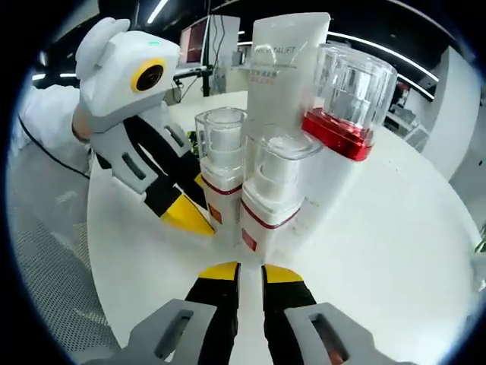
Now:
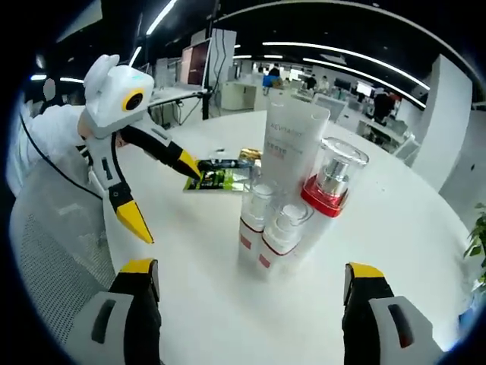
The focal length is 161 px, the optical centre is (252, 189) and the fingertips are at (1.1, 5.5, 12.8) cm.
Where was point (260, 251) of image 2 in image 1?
[240, 224]
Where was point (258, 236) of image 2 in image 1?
[233, 200]
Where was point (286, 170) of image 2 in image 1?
[279, 101]
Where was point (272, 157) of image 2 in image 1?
[259, 86]
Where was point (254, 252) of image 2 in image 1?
[230, 228]
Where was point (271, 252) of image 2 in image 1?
[257, 224]
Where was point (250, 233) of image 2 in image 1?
[218, 198]
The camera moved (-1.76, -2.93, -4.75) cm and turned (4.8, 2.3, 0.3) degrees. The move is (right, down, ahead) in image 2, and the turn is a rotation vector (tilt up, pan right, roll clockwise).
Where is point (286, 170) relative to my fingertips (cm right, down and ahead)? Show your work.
Match in image 1: (279, 101)
Lens distortion: too large to triangulate
Estimated depth: about 13.4 cm
Right of the camera = (x - centre x) * depth / focal length = (286 - 252) * 13.4 / 161 = 2.8 cm
Down from the camera = (y - centre y) * depth / focal length = (170 - 189) * 13.4 / 161 = -1.6 cm
Offset = (right, down, depth) - fingertips = (2.8, -1.6, 13.4) - (1.1, 5.5, 12.8) = (1.7, -7.1, 0.6) cm
Between the fingers? no
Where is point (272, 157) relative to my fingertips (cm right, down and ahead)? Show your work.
Match in image 1: (259, 86)
Lens distortion: too large to triangulate
Estimated depth: about 14.1 cm
Right of the camera = (x - centre x) * depth / focal length = (272 - 252) * 14.1 / 161 = 1.8 cm
Down from the camera = (y - centre y) * depth / focal length = (157 - 189) * 14.1 / 161 = -2.8 cm
Offset = (right, down, depth) - fingertips = (1.8, -2.8, 14.1) - (1.1, 5.5, 12.8) = (0.7, -8.3, 1.3) cm
Between the fingers? no
